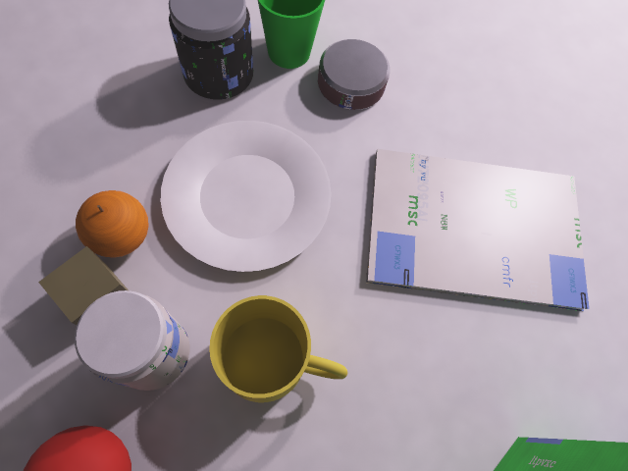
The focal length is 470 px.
<question>The point at (332, 35) vs the jar at pixel (213, 45): how much deeper into the scene is the first?
Options: 3.4 inches | 5.3 inches | 1.4 inches | 2.2 inches</question>
<answer>5.3 inches</answer>
<question>How much distance separates the camera from the mug at pixel (265, 349)?
Options: 8.6 inches | 17.8 inches</question>
<answer>17.8 inches</answer>
<question>i need the depth for the point at (287, 58)
Options: 12.8 inches | 22.4 inches</question>
<answer>22.4 inches</answer>
